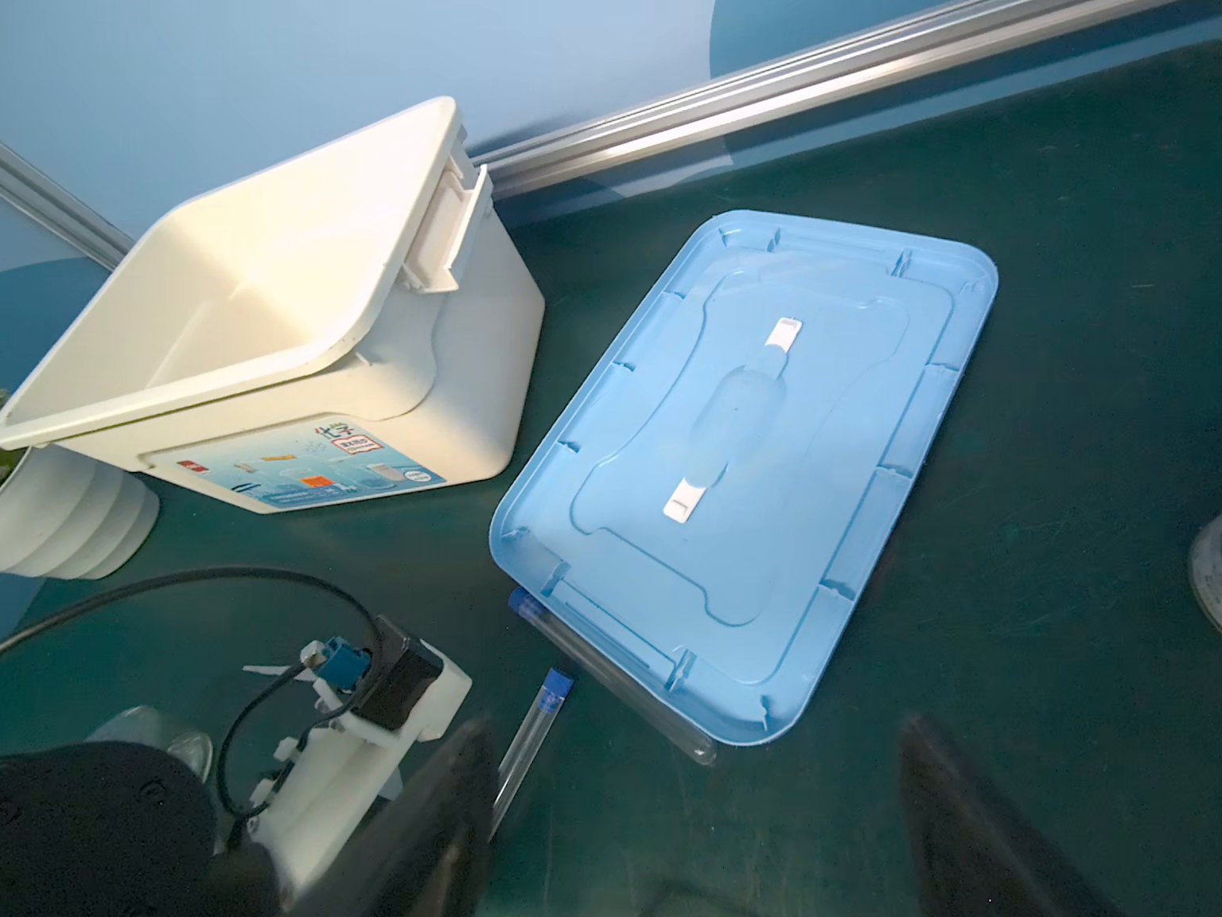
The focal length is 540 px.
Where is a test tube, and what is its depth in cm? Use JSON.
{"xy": [682, 734], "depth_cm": 28.5}
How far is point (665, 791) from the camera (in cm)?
27.7
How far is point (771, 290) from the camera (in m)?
0.419
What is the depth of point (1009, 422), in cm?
31.3
